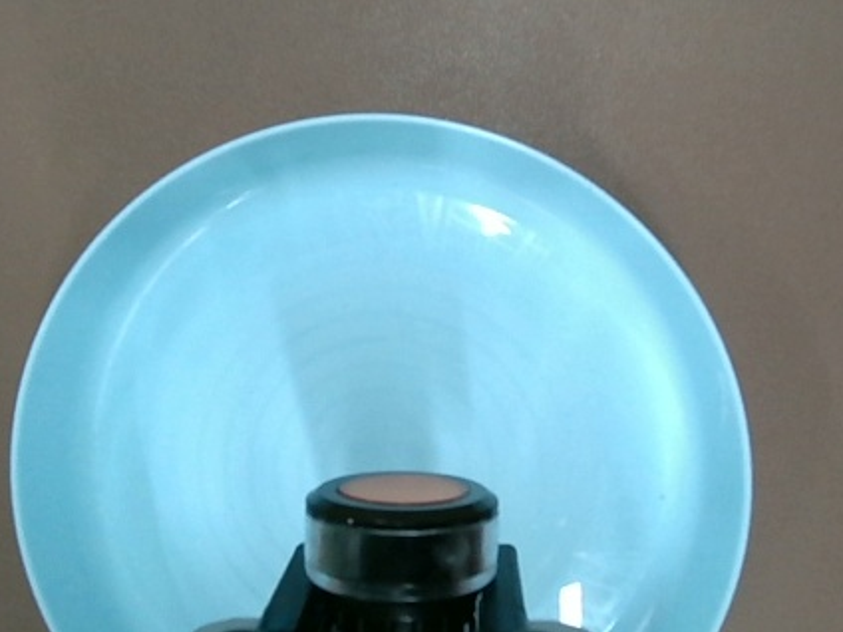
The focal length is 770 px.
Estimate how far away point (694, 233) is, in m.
0.203
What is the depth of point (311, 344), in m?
0.203
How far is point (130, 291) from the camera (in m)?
0.199
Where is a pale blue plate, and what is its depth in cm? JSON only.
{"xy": [346, 295], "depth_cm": 20.1}
